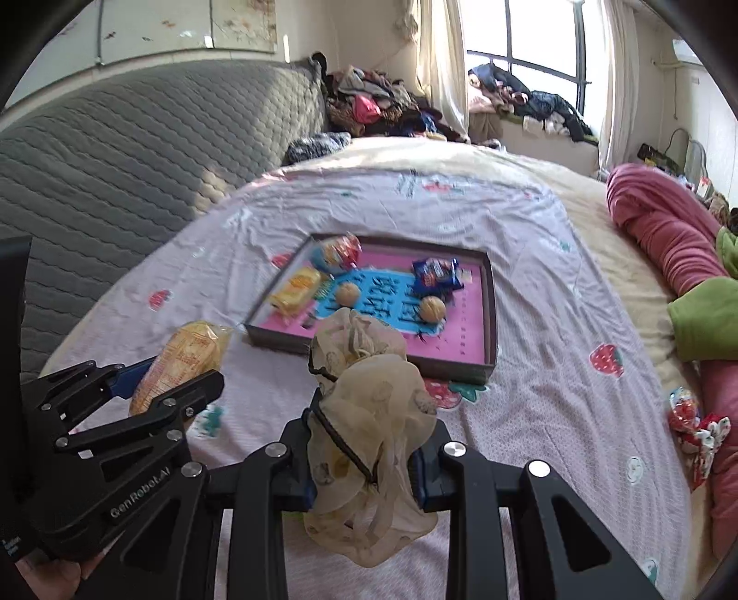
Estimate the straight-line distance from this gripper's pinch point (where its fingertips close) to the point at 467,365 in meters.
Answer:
0.178

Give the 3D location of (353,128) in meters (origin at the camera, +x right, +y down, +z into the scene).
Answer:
(-0.079, -1.177, 1.427)

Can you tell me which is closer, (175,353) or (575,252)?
(175,353)

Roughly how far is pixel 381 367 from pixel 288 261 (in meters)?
0.368

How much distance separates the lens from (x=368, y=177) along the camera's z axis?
0.761 meters

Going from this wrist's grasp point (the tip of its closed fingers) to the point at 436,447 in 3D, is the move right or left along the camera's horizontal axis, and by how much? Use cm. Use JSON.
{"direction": "right", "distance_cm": 2.2}

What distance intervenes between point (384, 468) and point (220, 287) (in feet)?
1.450

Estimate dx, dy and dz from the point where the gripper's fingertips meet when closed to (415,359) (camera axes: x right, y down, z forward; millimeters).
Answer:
(50, 2, 160)

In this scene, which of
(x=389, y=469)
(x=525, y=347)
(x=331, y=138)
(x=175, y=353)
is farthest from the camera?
(x=331, y=138)

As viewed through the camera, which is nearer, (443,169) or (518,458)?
(518,458)

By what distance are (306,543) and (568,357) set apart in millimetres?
354

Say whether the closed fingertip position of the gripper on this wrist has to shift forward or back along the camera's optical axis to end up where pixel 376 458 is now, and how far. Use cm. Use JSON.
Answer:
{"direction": "back", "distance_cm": 4.1}

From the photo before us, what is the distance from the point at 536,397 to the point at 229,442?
32.8cm

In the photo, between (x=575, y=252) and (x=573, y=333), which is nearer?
(x=573, y=333)

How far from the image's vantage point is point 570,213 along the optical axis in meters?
0.624

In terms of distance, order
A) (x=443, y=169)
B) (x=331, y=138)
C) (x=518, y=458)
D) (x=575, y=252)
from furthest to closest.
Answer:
(x=331, y=138) → (x=443, y=169) → (x=575, y=252) → (x=518, y=458)

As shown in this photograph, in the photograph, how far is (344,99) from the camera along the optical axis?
141.6 cm

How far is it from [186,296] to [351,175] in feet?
1.968

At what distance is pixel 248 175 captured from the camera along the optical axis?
35.87 inches

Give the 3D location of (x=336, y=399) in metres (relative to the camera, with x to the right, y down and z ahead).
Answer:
(-0.010, 0.027, 0.096)

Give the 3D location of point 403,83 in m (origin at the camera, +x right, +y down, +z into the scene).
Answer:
(0.307, -1.974, 1.702)

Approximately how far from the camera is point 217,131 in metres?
0.719

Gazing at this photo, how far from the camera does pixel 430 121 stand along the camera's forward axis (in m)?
1.566

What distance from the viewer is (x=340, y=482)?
0.297 feet

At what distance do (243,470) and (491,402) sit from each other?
26.4 centimetres

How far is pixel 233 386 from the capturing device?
0.299 m

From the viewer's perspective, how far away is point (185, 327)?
0.519 feet
